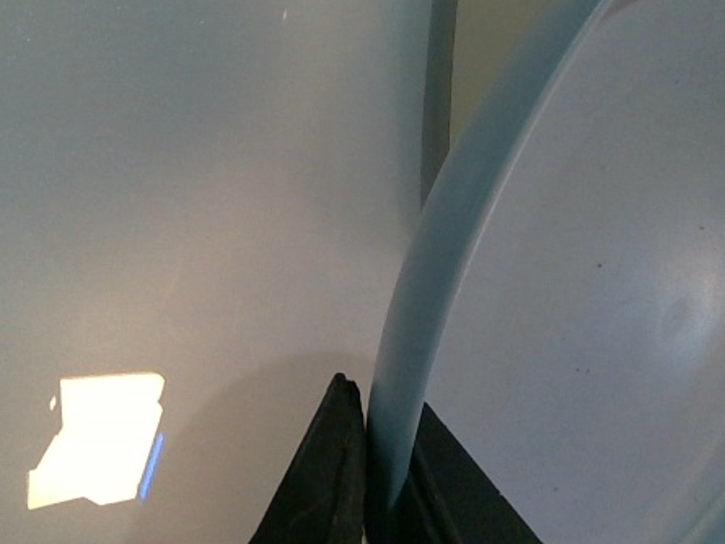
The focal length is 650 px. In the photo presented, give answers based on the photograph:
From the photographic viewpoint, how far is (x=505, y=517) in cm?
7.4

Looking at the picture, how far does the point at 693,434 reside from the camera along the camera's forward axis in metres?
0.19

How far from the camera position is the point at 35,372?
28.4cm

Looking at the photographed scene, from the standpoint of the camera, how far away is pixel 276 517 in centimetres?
7.1

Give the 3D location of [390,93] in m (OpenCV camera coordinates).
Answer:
(0.016, -0.110, 0.401)

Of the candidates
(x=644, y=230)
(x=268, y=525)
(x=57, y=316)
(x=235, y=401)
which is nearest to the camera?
(x=268, y=525)

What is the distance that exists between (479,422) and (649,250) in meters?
0.06

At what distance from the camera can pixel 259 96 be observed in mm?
346

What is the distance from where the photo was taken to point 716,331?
0.18m

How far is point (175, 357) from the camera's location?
32.7 centimetres

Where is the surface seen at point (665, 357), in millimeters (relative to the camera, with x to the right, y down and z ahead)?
(75, 21, 169)

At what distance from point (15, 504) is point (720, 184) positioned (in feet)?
0.98

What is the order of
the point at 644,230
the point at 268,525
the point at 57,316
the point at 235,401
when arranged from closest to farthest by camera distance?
1. the point at 268,525
2. the point at 644,230
3. the point at 57,316
4. the point at 235,401

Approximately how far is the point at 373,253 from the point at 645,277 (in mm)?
259

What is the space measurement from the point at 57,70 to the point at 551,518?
0.26m

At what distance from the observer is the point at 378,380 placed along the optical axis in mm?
87

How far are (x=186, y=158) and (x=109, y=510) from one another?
178mm

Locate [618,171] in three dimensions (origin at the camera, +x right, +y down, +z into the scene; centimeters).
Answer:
(5.1, -2.0, 13.4)

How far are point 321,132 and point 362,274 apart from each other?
0.292 feet

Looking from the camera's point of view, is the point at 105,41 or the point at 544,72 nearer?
the point at 544,72

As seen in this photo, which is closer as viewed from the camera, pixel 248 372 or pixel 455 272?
pixel 455 272

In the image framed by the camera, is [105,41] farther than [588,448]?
Yes

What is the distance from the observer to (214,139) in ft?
1.09
